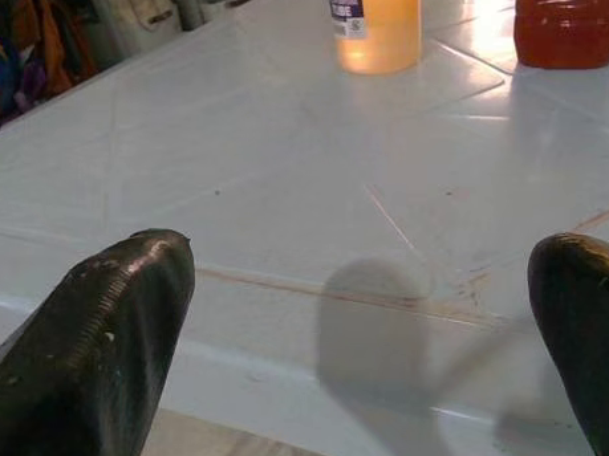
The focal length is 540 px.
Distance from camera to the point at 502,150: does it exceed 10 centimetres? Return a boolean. True
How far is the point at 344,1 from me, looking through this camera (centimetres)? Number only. 30.7
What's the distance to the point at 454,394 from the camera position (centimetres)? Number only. 12.9
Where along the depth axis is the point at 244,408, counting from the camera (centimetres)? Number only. 15.7
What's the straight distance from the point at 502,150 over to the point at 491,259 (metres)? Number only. 0.076
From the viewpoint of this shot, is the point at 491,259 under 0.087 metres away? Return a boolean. False
